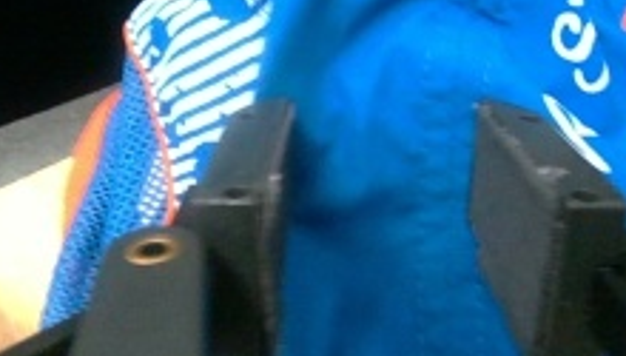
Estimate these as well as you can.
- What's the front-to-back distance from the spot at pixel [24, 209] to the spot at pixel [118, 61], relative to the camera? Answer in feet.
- 2.7 feet
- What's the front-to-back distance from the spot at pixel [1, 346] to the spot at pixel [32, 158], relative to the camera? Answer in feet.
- 2.8 feet
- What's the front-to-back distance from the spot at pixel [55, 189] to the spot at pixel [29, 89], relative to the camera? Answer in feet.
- 2.4 feet
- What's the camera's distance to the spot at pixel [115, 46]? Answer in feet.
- 4.1 feet
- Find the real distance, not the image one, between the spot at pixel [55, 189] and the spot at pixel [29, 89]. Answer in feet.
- 2.7 feet
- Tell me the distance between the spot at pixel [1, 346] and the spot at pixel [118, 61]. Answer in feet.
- 3.2 feet
